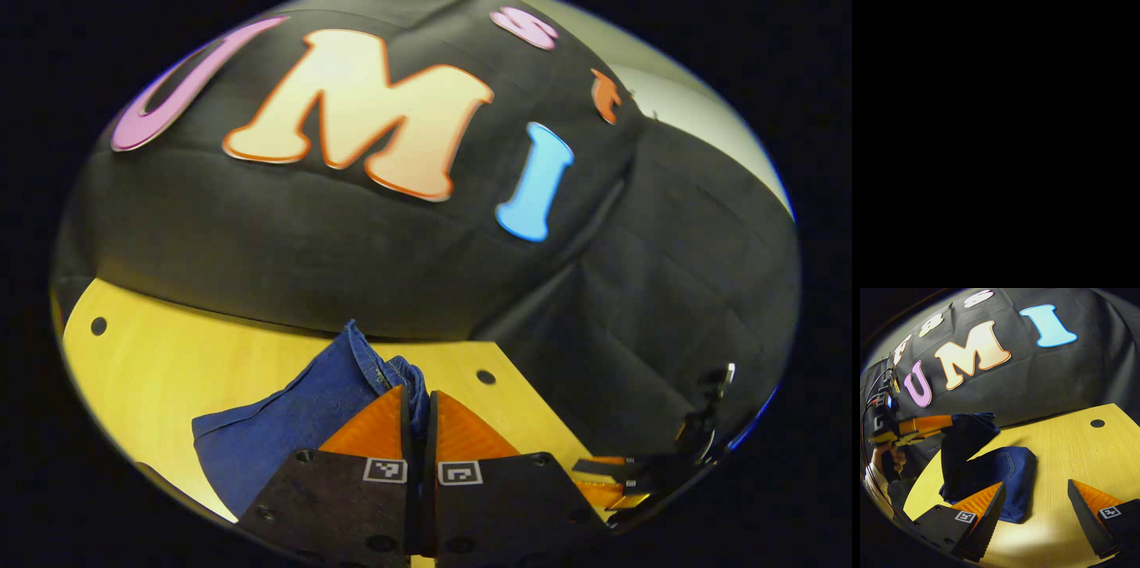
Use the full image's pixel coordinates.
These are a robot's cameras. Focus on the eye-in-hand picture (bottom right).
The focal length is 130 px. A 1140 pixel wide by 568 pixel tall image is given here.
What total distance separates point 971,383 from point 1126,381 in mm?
730

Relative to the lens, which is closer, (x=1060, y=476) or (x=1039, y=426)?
(x=1060, y=476)

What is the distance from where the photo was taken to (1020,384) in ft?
1.656

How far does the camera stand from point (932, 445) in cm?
93.2

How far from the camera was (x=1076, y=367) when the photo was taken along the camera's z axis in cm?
38.1

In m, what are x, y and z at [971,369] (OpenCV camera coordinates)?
(-0.155, -0.304, 0.515)

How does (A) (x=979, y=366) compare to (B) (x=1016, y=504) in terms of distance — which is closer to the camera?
(B) (x=1016, y=504)

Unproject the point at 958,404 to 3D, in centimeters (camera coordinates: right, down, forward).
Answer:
(-23.4, -14.0, 65.2)

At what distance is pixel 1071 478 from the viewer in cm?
24.8

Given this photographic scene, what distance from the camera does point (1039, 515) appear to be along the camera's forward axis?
0.202 meters

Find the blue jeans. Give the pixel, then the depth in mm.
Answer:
(1010, 473), 303 mm

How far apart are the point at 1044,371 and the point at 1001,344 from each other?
9.09 inches

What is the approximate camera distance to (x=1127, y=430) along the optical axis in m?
0.249

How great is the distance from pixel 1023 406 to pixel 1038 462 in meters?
0.320

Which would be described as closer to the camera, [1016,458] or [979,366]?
[1016,458]

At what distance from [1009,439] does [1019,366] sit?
0.361 metres

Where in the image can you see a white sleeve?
(878,478)

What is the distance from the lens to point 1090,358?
0.328m

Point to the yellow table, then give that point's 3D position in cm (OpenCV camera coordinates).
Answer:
(1109, 459), at (27.4, 9.4, 22.0)

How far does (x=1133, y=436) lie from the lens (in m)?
0.214
